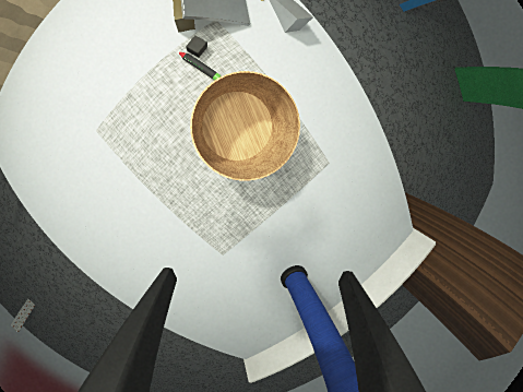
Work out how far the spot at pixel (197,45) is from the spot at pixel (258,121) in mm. 224 mm
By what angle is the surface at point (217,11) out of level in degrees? 28 deg
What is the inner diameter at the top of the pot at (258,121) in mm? 180 mm
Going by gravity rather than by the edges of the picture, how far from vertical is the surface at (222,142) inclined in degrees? 90 deg
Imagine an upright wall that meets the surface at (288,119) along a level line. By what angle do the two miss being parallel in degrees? 2 deg
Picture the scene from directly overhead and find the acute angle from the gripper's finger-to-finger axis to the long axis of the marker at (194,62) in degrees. 37 deg
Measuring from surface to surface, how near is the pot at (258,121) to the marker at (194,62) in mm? 28 mm
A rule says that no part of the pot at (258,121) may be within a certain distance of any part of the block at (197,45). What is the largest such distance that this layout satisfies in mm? 97 mm
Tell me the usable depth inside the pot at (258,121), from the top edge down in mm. 130 mm
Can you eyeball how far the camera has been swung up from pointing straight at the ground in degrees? 24 deg
